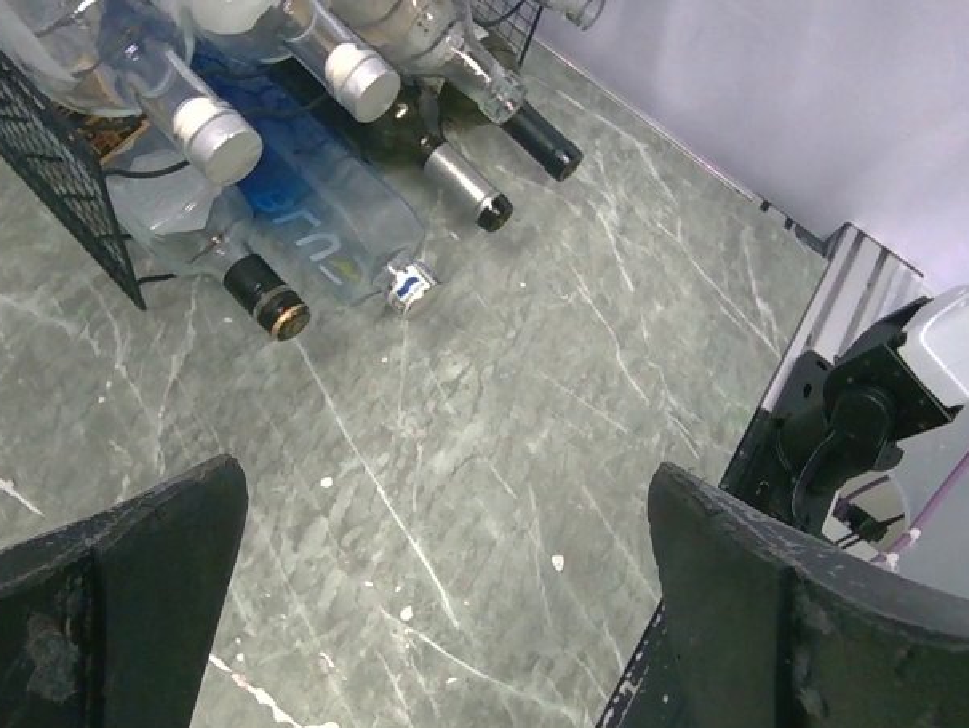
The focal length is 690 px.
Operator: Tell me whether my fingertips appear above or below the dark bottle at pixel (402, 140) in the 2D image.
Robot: below
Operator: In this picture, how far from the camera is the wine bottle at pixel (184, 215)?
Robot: 40.8 centimeters
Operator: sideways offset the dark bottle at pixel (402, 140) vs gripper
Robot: 5.0 centimeters to the left
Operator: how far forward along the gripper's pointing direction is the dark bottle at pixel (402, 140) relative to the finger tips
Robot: 38.0 centimeters
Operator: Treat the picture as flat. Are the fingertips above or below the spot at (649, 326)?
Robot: below
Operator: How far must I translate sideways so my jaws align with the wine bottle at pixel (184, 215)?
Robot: 16.8 centimeters to the left
